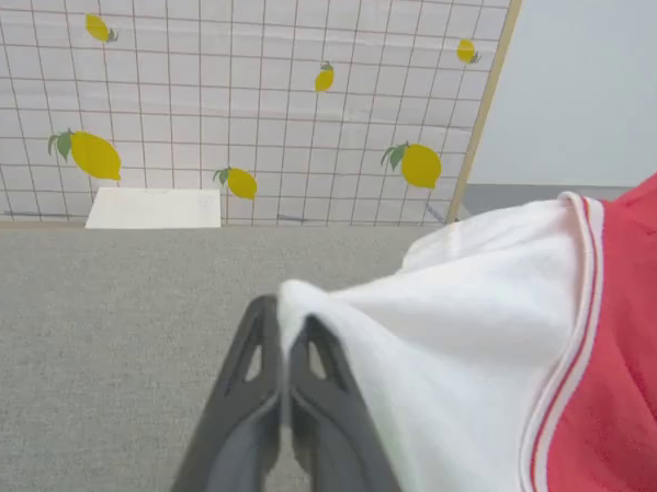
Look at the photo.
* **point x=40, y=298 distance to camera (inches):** 14.4
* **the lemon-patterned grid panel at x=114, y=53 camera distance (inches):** 32.5
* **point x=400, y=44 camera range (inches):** 36.0
